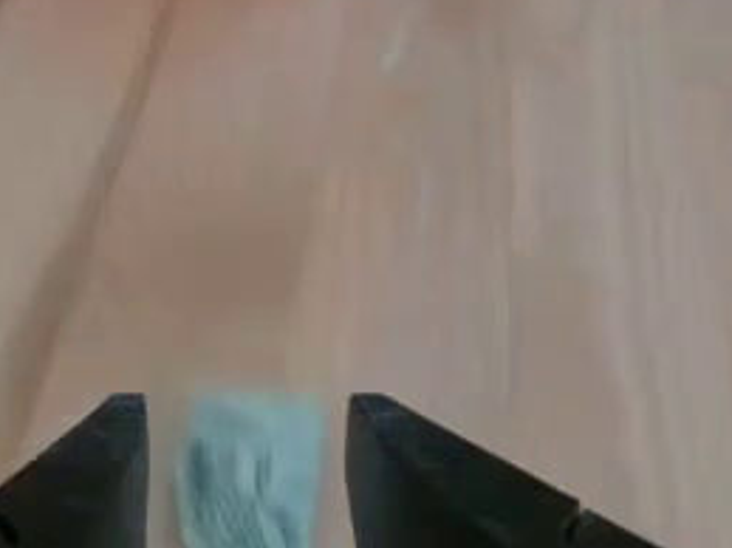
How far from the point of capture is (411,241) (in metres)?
0.219

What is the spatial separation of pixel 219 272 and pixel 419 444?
0.379 ft

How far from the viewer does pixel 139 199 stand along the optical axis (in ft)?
0.684

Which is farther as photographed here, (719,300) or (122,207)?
(719,300)

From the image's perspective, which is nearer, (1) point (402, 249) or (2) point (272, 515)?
(2) point (272, 515)

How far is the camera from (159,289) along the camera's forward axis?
0.194 meters

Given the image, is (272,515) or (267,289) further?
(267,289)

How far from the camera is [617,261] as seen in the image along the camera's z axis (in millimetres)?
229

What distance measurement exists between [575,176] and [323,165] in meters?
0.063

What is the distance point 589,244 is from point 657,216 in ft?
0.072

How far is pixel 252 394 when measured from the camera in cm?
17.9

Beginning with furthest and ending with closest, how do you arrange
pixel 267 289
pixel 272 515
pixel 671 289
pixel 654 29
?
1. pixel 654 29
2. pixel 671 289
3. pixel 267 289
4. pixel 272 515

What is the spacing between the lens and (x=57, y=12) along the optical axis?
0.800 ft

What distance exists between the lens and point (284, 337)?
0.637 ft

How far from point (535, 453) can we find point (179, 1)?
15.6 centimetres

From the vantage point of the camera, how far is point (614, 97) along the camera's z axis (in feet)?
0.877

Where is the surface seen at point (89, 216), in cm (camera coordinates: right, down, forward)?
(-6.4, -1.3, 20.2)

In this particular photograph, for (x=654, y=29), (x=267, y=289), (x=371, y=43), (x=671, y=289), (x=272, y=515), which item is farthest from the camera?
(x=654, y=29)

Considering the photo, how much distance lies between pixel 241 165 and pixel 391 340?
58 millimetres

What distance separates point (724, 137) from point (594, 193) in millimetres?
47

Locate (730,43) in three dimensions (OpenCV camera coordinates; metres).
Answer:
(0.102, -0.067, 0.293)

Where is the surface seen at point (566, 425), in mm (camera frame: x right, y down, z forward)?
(38, 31, 197)

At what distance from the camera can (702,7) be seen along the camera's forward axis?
303mm
